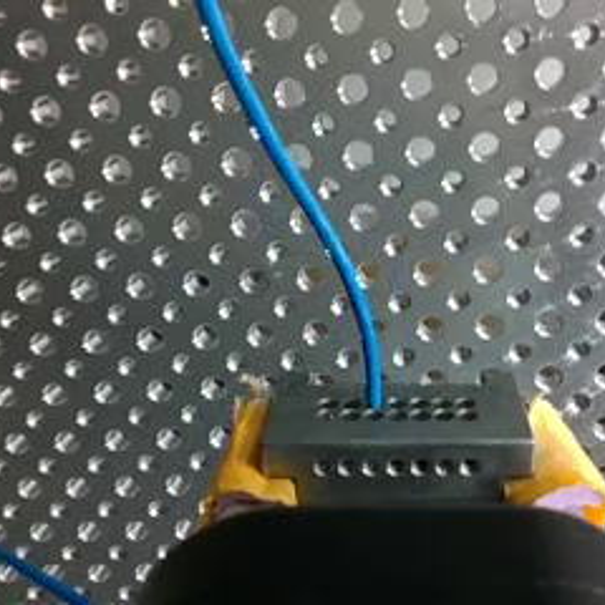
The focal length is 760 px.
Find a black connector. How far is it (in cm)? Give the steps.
Location: (397, 427)
Opposite edges: (263, 440), (530, 437)
Span in the image = √((530 − 263)² + (440 − 437)²) = 267 px
Physical span ≈ 4.1 cm
Distance = focal length × physical span ÷ span in the image = 760 × 4.1 ÷ 267 = 11.7 cm
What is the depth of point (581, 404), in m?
0.269
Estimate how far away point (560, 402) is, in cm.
26.7
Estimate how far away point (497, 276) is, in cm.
25.4
